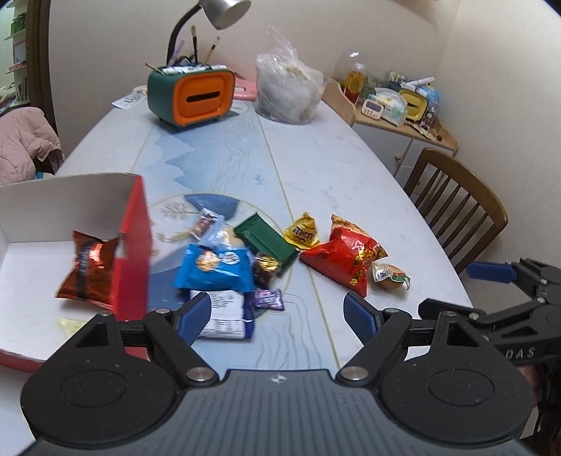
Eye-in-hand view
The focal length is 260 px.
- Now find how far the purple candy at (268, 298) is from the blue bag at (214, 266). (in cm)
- 7.5 cm.
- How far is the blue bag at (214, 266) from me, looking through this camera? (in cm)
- 29.4 cm.
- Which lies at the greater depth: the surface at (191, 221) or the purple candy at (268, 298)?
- The surface at (191, 221).
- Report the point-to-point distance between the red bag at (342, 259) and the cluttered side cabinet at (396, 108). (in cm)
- 82.8 cm.
